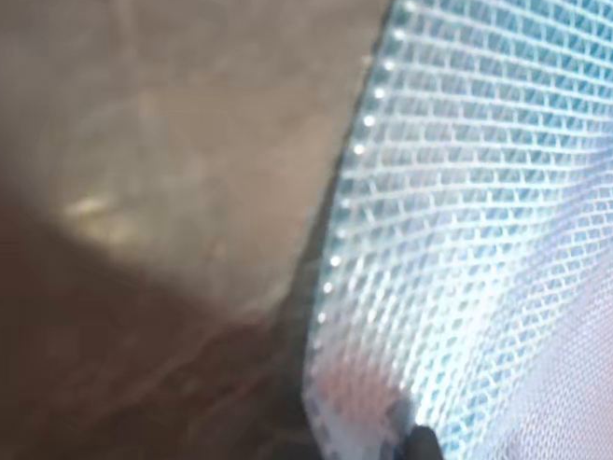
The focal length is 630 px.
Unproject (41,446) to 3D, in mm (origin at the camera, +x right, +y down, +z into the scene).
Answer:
(-19, 15, 55)

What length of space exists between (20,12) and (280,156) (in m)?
0.025

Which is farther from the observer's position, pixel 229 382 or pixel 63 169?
pixel 229 382

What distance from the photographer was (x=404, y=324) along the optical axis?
0.280 ft

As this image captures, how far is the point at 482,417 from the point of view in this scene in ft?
0.404

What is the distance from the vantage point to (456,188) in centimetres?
7.9

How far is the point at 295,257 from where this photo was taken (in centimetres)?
6.5

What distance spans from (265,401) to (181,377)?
15 millimetres

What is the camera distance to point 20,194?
43mm

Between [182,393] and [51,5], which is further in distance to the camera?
[182,393]

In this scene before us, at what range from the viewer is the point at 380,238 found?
7.2 centimetres

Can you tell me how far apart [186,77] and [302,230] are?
22 mm

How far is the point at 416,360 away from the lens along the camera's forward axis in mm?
92

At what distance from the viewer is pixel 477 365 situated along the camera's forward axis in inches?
4.37

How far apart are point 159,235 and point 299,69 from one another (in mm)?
17

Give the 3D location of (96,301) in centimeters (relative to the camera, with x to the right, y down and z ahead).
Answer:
(-1.5, 0.4, 5.1)

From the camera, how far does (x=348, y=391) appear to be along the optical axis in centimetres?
8.2

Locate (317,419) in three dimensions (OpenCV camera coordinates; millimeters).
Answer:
(2, 20, 79)
